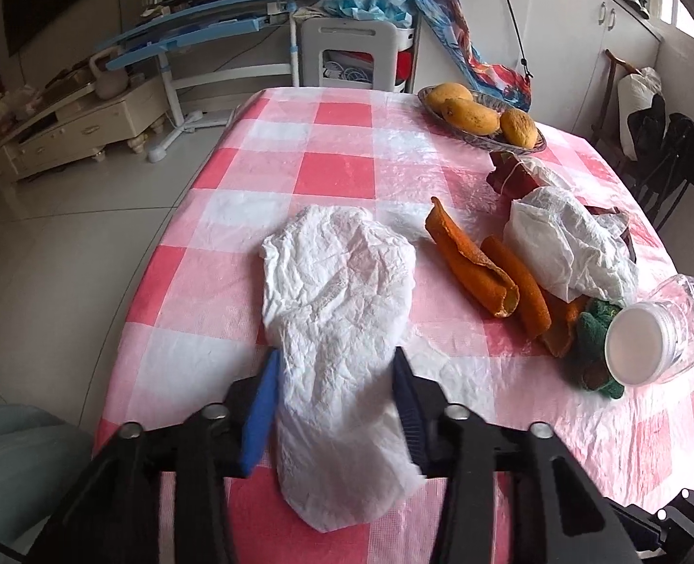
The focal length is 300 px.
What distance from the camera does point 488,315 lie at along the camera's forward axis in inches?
5.74

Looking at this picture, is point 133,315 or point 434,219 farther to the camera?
point 434,219

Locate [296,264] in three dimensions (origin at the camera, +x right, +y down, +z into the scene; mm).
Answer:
(-24, -9, 142)

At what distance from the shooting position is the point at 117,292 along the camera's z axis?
0.625 meters

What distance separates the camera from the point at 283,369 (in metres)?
0.113

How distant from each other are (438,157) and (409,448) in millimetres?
226

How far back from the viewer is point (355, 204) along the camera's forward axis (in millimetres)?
189

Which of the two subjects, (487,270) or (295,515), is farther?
(487,270)

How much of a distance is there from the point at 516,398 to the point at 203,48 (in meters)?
1.539

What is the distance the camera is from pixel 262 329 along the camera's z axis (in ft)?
0.441

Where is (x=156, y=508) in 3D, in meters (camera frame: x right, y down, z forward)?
(-0.047, 0.057, 0.047)

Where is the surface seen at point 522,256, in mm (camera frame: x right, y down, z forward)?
(103, -14, 153)

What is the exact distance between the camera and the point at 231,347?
12.7 cm

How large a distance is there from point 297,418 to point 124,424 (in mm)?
63

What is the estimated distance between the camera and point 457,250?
153 millimetres

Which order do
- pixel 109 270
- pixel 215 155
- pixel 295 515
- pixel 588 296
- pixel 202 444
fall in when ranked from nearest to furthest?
pixel 202 444 < pixel 295 515 < pixel 588 296 < pixel 215 155 < pixel 109 270

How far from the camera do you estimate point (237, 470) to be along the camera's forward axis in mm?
60

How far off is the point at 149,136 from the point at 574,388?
5.403 feet

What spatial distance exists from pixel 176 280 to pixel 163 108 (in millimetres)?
1432

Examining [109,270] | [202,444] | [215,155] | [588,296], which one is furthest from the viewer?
[109,270]

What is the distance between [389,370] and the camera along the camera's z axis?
11.3 centimetres

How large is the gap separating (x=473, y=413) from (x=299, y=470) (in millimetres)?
67

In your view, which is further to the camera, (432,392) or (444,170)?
(444,170)
